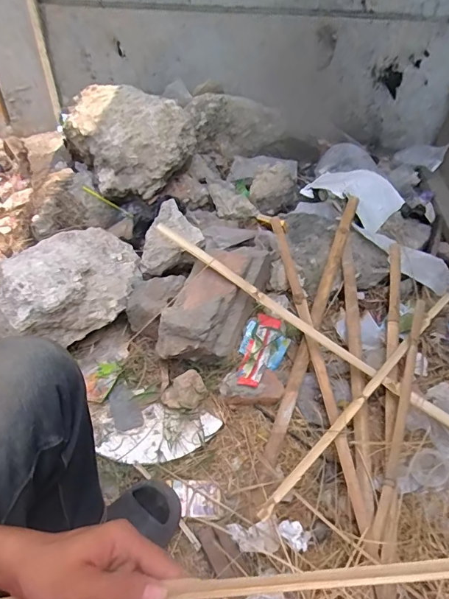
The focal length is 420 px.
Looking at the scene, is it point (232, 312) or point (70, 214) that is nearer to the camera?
point (232, 312)

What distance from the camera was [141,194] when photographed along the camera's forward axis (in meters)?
1.17

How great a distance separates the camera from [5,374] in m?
0.38

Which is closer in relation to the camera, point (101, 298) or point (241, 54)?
point (101, 298)

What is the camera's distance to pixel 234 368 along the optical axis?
944mm

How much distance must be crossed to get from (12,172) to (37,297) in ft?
2.62

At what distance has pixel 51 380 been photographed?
0.40m

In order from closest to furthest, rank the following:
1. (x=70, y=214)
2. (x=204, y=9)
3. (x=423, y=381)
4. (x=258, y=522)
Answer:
1. (x=258, y=522)
2. (x=423, y=381)
3. (x=70, y=214)
4. (x=204, y=9)

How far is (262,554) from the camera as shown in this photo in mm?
693

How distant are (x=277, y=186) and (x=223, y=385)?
25.86 inches

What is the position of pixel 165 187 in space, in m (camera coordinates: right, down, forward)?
(-0.169, -0.318, 1.206)

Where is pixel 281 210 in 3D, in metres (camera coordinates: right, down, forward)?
(0.168, -0.263, 1.270)

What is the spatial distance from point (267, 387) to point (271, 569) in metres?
0.34

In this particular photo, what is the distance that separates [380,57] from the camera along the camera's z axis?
132.4 centimetres

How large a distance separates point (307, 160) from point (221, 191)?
1.168 feet

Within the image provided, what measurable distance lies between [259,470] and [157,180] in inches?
31.10

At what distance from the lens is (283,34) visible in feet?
4.30

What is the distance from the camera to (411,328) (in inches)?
38.28

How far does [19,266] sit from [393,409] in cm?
84.4

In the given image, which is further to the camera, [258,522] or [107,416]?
[107,416]

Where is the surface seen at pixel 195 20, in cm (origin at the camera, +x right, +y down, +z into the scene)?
(-8.8, -81.9, 127.9)

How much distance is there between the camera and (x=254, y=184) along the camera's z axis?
4.232 feet

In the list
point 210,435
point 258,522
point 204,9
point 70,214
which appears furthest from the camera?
point 204,9
